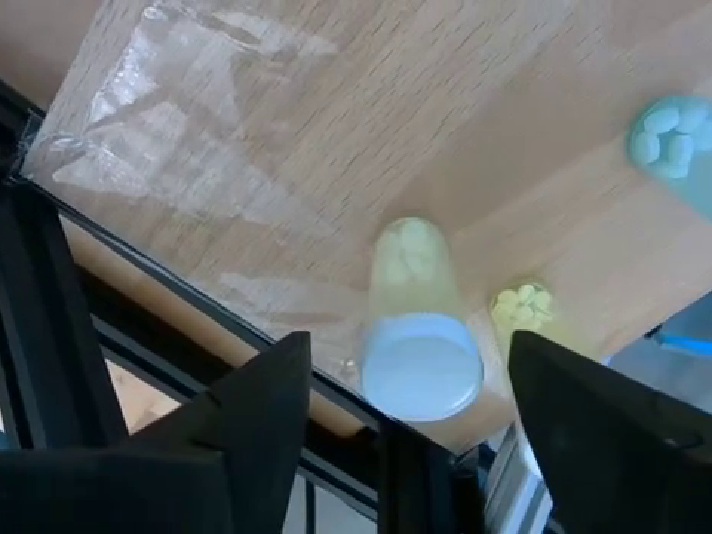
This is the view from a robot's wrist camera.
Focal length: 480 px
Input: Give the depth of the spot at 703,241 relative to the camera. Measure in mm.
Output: Approx. 150 mm
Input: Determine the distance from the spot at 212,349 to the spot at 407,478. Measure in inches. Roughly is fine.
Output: Approx. 5 in
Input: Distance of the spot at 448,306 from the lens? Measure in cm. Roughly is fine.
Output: Approx. 11 cm
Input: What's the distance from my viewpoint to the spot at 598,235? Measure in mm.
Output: Approx. 153 mm
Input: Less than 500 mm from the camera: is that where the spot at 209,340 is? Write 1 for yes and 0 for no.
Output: 1
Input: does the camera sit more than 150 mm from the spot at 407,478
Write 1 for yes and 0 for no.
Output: 1
